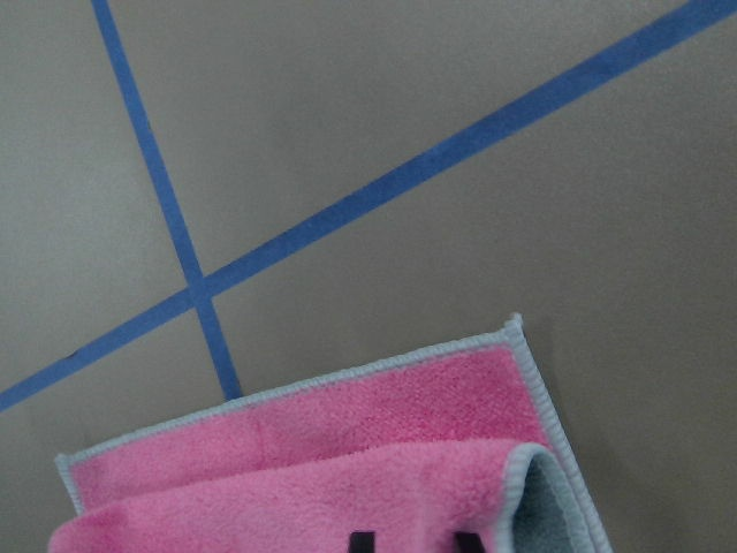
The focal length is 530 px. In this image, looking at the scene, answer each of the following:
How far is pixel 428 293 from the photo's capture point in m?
0.20

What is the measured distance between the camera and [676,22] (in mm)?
162

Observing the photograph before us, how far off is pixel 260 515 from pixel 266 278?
94 millimetres

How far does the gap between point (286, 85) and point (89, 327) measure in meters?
0.16

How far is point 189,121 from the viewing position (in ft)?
0.80

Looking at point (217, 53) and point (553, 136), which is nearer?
point (553, 136)

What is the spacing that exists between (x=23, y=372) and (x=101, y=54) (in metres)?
0.18

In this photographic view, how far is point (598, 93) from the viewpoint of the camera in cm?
17.1

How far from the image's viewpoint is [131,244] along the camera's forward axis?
25.9cm

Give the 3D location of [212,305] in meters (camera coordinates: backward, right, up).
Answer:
(-0.238, -0.070, -0.014)

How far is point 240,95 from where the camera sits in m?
0.23

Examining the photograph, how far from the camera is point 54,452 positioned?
0.28m

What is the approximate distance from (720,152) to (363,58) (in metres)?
0.13

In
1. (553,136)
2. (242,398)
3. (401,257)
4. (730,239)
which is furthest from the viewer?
(242,398)

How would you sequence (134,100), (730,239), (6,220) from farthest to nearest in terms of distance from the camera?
(6,220)
(134,100)
(730,239)

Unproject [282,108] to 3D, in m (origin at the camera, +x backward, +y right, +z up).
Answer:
(-0.222, -0.036, 0.069)

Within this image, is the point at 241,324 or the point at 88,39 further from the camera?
the point at 88,39

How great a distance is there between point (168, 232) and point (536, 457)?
0.18m

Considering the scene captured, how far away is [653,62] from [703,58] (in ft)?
0.04

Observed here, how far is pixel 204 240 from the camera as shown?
0.787 ft

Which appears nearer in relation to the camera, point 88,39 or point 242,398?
point 242,398

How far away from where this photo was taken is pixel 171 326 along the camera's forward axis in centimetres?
24.8

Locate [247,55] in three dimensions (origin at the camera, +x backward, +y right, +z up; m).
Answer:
(-0.230, -0.053, 0.095)
